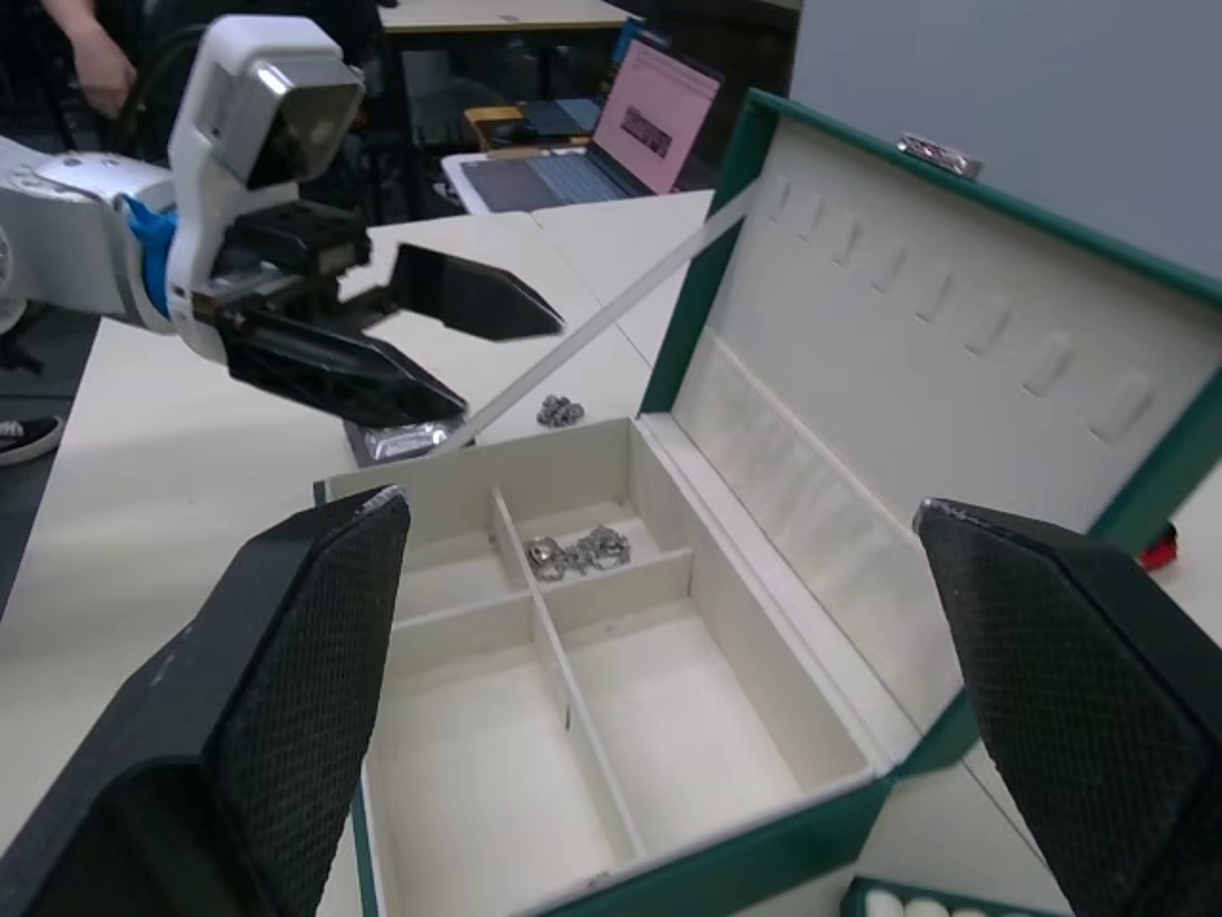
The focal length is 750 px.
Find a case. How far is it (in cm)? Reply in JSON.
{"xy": [680, 730], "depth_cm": 31.3}
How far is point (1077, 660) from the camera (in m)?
0.071
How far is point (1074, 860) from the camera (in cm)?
7.1
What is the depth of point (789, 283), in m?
0.320
